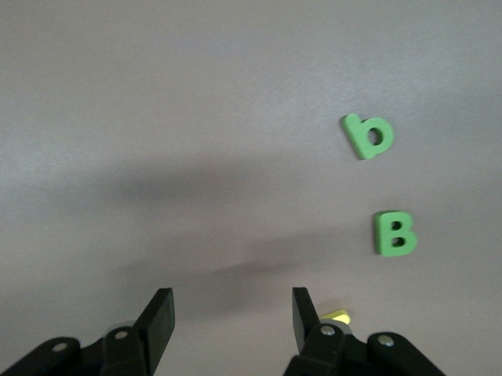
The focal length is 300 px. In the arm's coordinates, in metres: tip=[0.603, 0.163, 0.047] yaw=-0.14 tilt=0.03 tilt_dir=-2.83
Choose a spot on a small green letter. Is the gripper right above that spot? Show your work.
Small green letter: at (394, 236)
Spot straight below the gripper: (238, 263)
Offset right in the image: about 0.108 m
Offset up in the image: about 0.020 m
Image right, in the arm's axes = (cos(yaw), sin(yaw)) = (cos(-0.14), sin(-0.14)) = (0.990, -0.140)
Image up, in the arm's axes = (-sin(yaw), cos(yaw)) = (0.140, 0.990)
Move = offset right * image right + offset up * image up = 0.108 * (0.990, -0.140) + 0.020 * (0.140, 0.990) = (0.110, 0.005) m
Goal = tip + move = (0.603, 0.163) + (0.110, 0.005) = (0.713, 0.168) m
Distance to move = sqrt(0.110^2 + 0.005^2) = 0.110 m
Lined up (within 0.02 m)? 0.110 >= 0.02, so no
